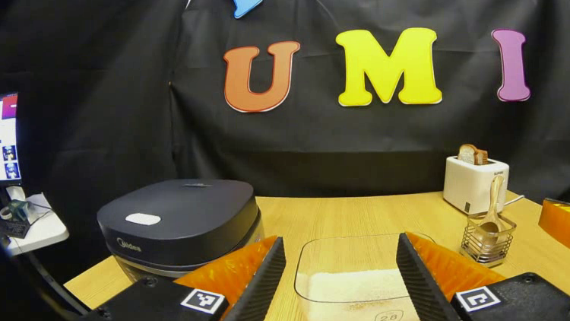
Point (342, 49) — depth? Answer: 69.9 centimetres
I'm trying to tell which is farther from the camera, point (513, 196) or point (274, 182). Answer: Point (274, 182)
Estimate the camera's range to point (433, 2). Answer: 51.9 centimetres
